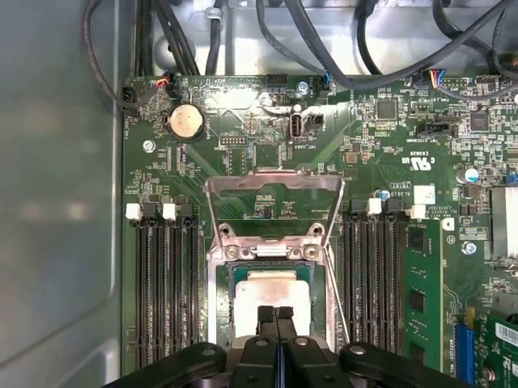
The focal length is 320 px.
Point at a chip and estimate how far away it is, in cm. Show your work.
Location: (416, 298)
Edge pixels: (416, 311), (417, 291)
Size in the image = √((417 − 416)² + (311 − 291)²) = 20 px
True size ≈ 1.1 cm
Distance = focal length × true size / size in the image = 320 × 1.1 / 20 = 17.6 cm
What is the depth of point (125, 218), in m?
0.193
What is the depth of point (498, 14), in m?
0.195
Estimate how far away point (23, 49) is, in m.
0.113
